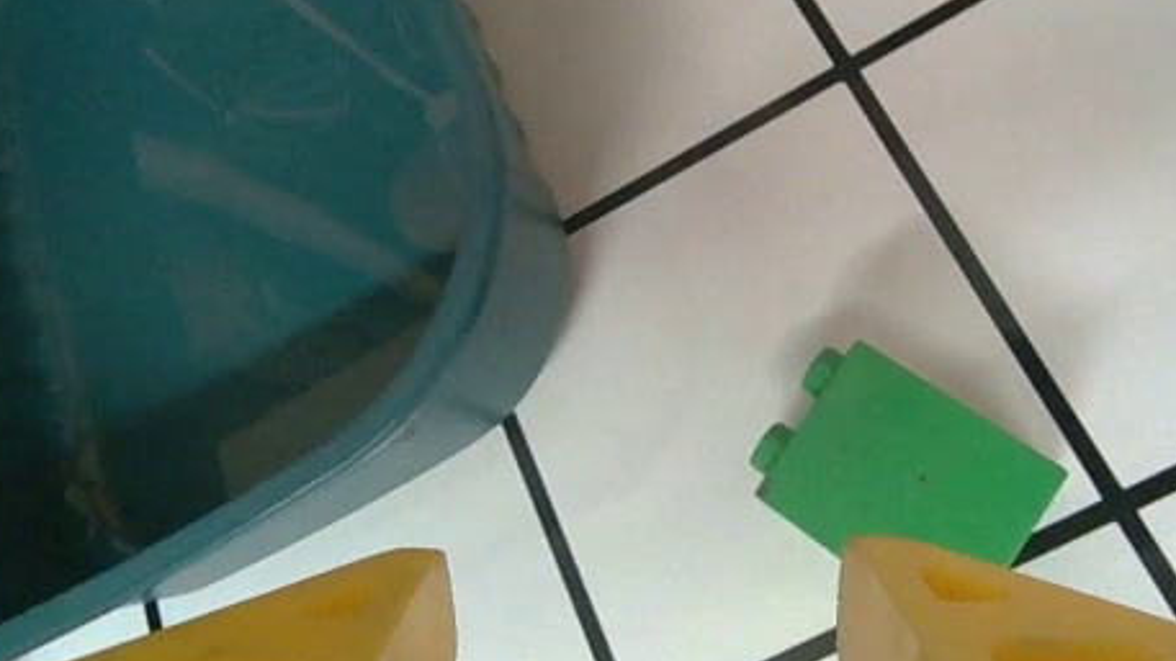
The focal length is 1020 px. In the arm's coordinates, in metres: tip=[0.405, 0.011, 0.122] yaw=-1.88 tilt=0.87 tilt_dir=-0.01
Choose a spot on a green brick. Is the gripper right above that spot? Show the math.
Green brick: at (891, 456)
Going straight down, the gripper lands at: (832, 595)
Gap right in the image: about 0.016 m
Gap up in the image: about 0.021 m
Image right, in the arm's axes = (cos(yaw), sin(yaw)) = (cos(-1.88), sin(-1.88)) = (-0.304, -0.953)
Image up, in the arm's axes = (-sin(yaw), cos(yaw)) = (0.953, -0.304)
Move = gap right * image right + gap up * image up = 0.016 * (-0.304, -0.953) + 0.021 * (0.953, -0.304) = (0.015, -0.022) m
Target = tip + move = (0.405, 0.011) + (0.015, -0.022) = (0.420, -0.011) m
Length of the move = sqrt(0.015^2 + (-0.022)^2) = 0.027 m
Lined up (within 0.02 m)? 0.027 >= 0.02, so no
